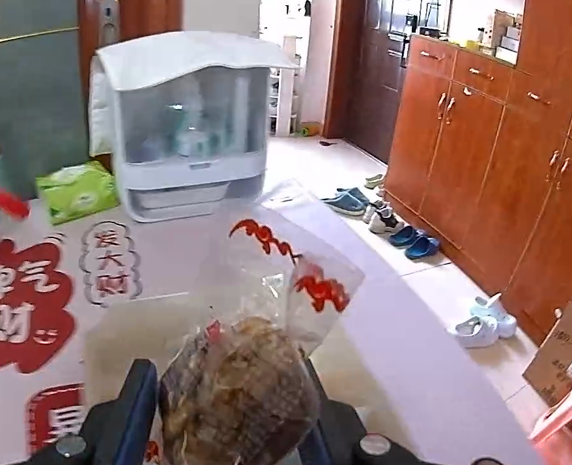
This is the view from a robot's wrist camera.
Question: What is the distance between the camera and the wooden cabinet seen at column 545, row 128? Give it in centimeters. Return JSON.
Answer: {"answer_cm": 138.9}

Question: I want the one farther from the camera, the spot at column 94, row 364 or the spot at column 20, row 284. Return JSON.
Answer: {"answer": "spot at column 20, row 284"}

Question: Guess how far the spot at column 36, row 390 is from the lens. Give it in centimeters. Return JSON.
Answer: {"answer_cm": 34.1}

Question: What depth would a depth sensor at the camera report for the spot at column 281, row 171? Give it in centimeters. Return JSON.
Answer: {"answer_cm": 271.6}

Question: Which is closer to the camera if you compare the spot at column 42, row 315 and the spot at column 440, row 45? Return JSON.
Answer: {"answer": "spot at column 42, row 315"}

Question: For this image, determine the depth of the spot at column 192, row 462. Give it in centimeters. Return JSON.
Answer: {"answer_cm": 8.6}

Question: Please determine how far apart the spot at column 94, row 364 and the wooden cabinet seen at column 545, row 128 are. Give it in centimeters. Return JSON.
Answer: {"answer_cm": 177.0}

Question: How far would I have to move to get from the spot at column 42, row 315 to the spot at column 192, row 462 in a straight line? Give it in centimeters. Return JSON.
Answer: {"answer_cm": 45.2}

